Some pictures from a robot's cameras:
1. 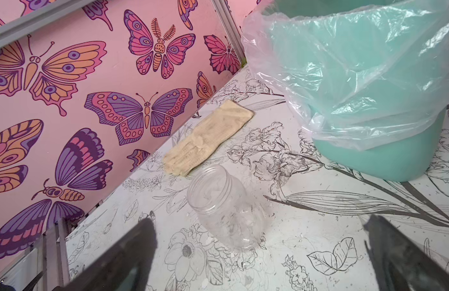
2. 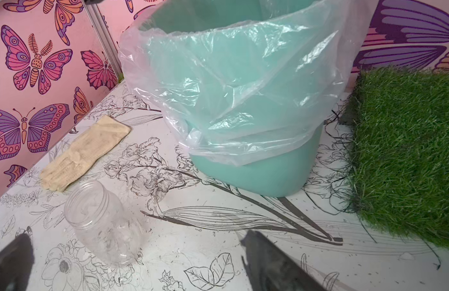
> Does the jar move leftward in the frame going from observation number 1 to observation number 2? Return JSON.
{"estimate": "yes"}
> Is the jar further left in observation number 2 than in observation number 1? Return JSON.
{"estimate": "yes"}
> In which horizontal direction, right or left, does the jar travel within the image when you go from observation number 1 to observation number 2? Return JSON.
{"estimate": "left"}
